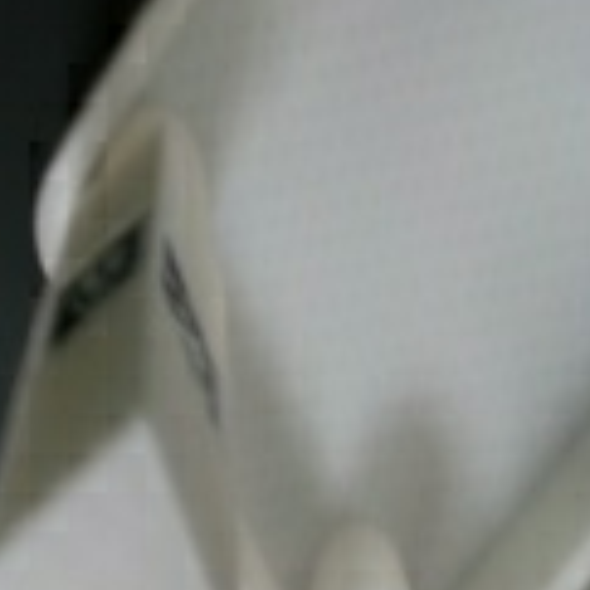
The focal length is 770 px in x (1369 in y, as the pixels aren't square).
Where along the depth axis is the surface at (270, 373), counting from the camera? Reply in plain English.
25.1 cm or so.
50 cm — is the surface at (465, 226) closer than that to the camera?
yes
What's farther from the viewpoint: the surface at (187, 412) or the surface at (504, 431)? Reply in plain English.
I'd go with the surface at (504, 431).
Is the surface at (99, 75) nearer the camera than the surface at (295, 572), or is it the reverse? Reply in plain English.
the surface at (99, 75)
